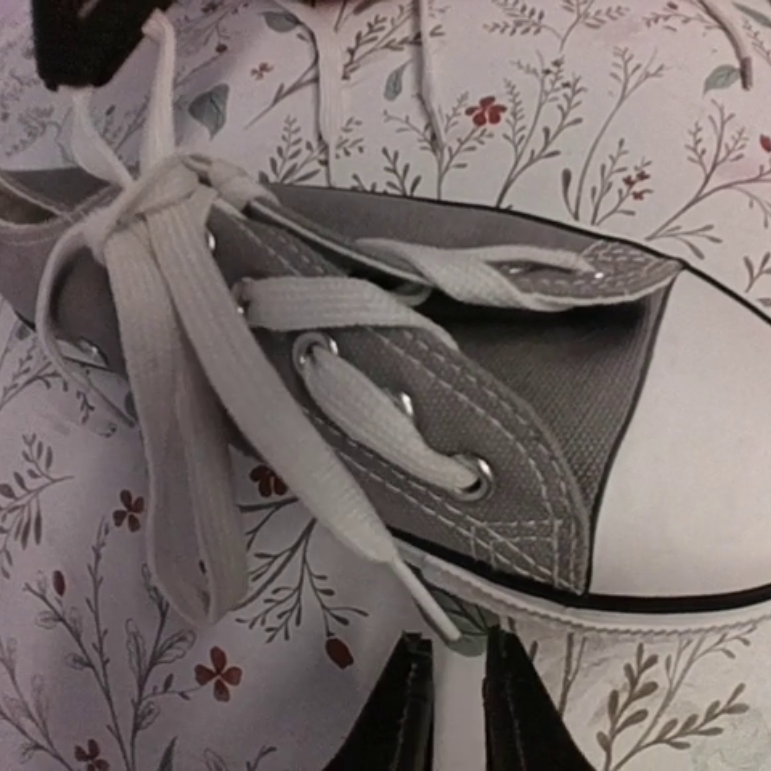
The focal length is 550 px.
Along the tool axis, the grey shoe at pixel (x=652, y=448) sits beyond the tool tip by 1.0 cm.
Along the tool axis, the cloth at pixel (x=596, y=116) sits beyond the tool tip by 12.9 cm.
In the wrist camera image, pointing straight at the cloth at pixel (x=596, y=116) requires the gripper to move up.
The up/down move of the end effector in its own frame that lines it up with the grey shoe is 4.0 cm up.
